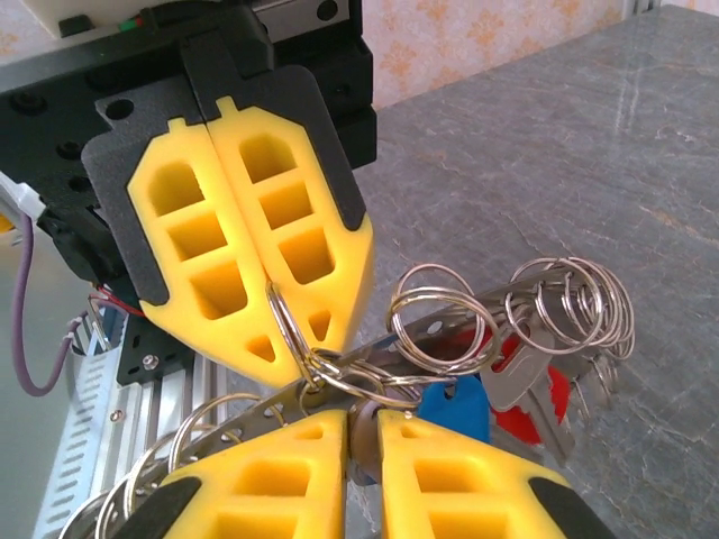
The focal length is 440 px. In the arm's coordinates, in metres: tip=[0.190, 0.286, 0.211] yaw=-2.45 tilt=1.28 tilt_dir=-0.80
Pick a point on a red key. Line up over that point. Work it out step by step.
Red key: at (526, 418)
Spot straight below the gripper: (365, 431)
Offset right in the image ≈ 0.037 m
Offset up in the image ≈ 0.013 m
Image right, in the arm's axes = (cos(yaw), sin(yaw)) = (cos(-2.45), sin(-2.45)) = (-0.770, -0.638)
Image up, in the arm's axes = (-sin(yaw), cos(yaw)) = (0.638, -0.770)
Move = offset right × image right + offset up × image up = 0.037 × (-0.770, -0.638) + 0.013 × (0.638, -0.770) = (-0.020, -0.034) m
Goal = tip + move = (0.190, 0.286) + (-0.020, -0.034) = (0.170, 0.252) m
Length of the move = √((-0.020)² + (-0.034)²) = 0.039 m
Lined up before moving (within 0.02 m)? 0.039 ≥ 0.02, so no
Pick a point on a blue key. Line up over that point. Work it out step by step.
Blue key: at (458, 407)
Spot straight below the gripper: (365, 431)
Offset right in the image ≈ 0.021 m
Offset up in the image ≈ 0.008 m
Image right, in the arm's axes = (cos(yaw), sin(yaw)) = (cos(-2.45), sin(-2.45)) = (-0.770, -0.638)
Image up, in the arm's axes = (-sin(yaw), cos(yaw)) = (0.638, -0.770)
Move = offset right × image right + offset up × image up = 0.021 × (-0.770, -0.638) + 0.008 × (0.638, -0.770) = (-0.011, -0.020) m
Goal = tip + move = (0.190, 0.286) + (-0.011, -0.020) = (0.179, 0.266) m
Length of the move = √((-0.011)² + (-0.020)²) = 0.023 m
Lined up before moving (within 0.02 m)? 0.023 ≥ 0.02, so no
